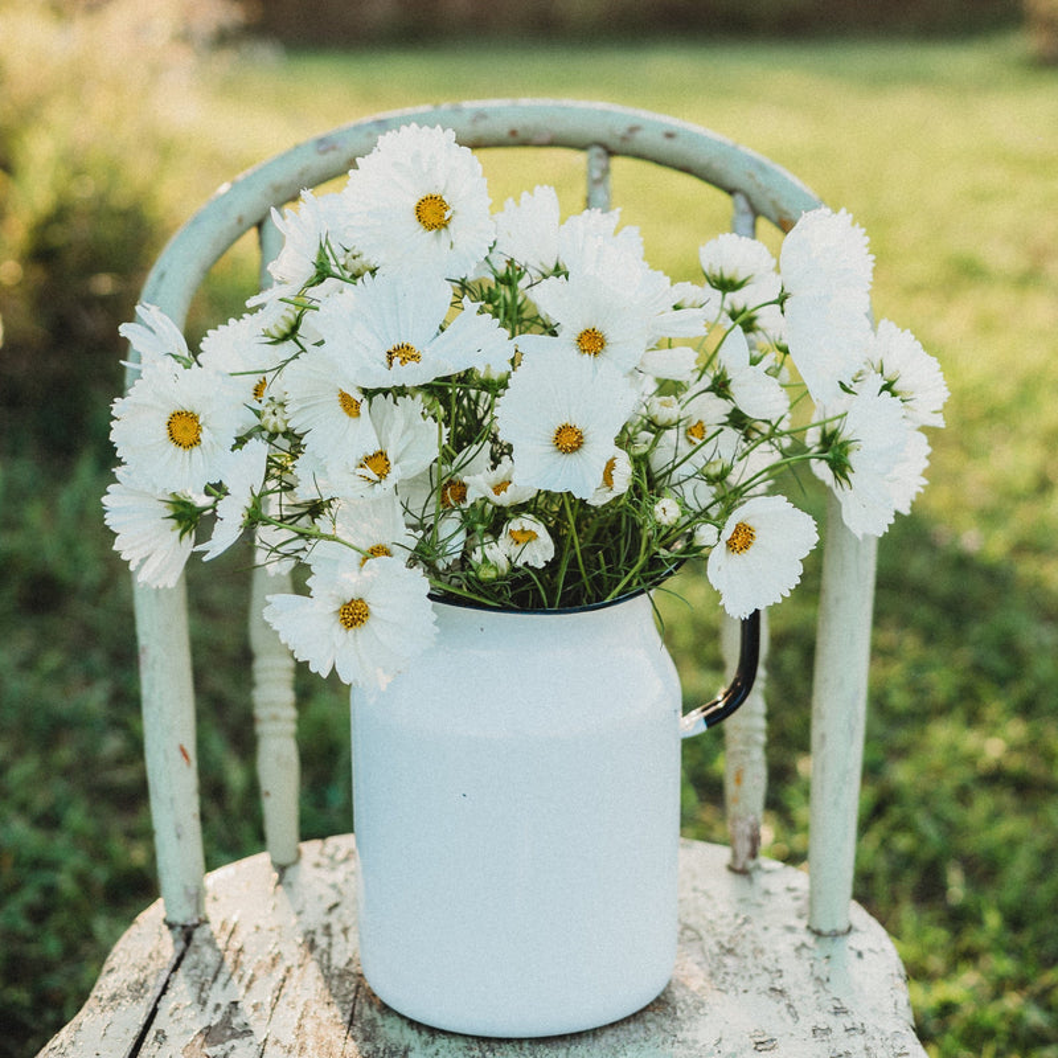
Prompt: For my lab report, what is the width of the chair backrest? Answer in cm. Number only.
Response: 44.1

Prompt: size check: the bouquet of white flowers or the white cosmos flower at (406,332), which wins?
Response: bouquet of white flowers

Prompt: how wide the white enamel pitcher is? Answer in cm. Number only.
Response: 17.8

